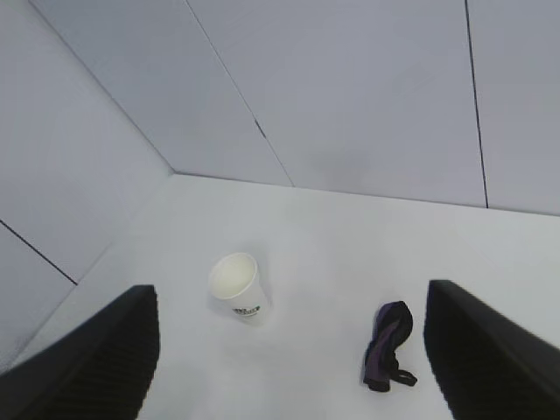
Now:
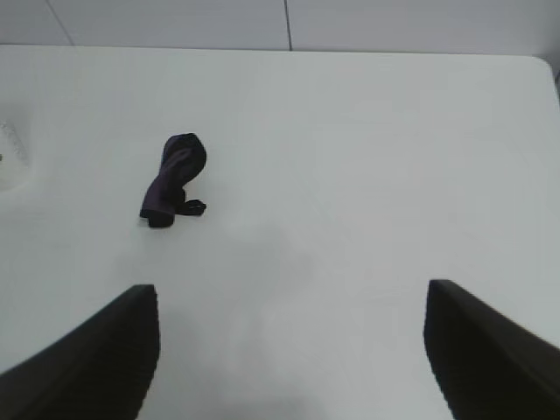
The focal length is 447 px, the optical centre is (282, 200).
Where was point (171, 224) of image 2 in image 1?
[387, 390]
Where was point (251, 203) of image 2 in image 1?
hidden
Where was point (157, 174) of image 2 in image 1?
[371, 338]
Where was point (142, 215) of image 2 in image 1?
[364, 381]
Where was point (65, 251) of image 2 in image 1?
[305, 399]
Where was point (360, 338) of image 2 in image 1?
out of view
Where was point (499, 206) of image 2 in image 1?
out of view
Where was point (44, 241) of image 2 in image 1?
[289, 385]
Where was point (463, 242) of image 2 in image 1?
out of view
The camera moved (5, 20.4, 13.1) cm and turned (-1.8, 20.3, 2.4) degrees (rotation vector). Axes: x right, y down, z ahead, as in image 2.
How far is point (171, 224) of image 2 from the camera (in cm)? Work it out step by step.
In image 1: (387, 390)
Lens distortion: small
Corrected for the turn = (387, 390) rotated by (1.8, -20.3, -2.4) degrees = (234, 369)
Disparity in y = 369 - 224 = 145 px
Pixels from centre = 369 - 200 = 169 px
Depth = (focal length * move down - pixels from centre * move ahead) / disparity = (447 * 20.4 - 169 * 13.1) / 145 = (9118.8 - 2213.9) / 145 = 6904.9 / 145 = 47.6 cm
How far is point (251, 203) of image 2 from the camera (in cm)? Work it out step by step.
In image 1: hidden, so can't triangulate
Depth ≈ 50.0 cm
